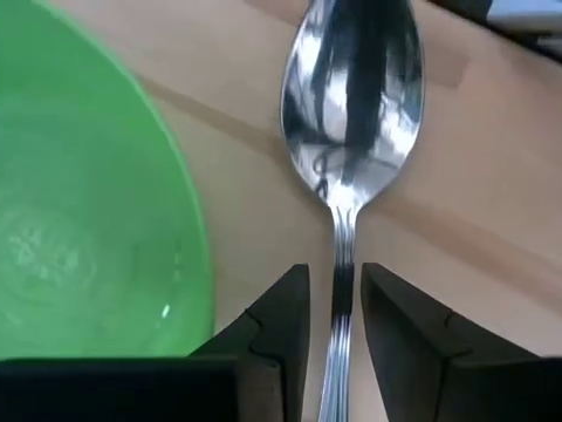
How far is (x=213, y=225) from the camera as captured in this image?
11.6 cm

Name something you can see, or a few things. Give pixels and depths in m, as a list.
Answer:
- metal spoon (347, 106): 0.104 m

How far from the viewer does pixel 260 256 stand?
0.115 m

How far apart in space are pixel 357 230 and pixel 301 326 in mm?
47

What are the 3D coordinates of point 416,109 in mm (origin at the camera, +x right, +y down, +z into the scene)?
(38, -28, 104)

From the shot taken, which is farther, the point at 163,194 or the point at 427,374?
the point at 163,194

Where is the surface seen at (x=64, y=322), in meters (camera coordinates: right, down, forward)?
(-0.064, 0.033, 0.116)

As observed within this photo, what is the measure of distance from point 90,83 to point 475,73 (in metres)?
0.116

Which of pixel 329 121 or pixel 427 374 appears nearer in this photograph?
pixel 427 374

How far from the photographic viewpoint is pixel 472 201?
113 mm

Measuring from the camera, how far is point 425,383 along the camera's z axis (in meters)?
0.063

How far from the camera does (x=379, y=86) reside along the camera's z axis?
10.3 centimetres

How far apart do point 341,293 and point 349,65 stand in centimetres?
6.5

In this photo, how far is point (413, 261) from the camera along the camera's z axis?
11.4 centimetres

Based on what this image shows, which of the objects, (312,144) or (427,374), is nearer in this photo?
(427,374)

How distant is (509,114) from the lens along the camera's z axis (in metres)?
0.113

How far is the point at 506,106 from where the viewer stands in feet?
0.370

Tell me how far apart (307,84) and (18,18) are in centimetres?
8.6
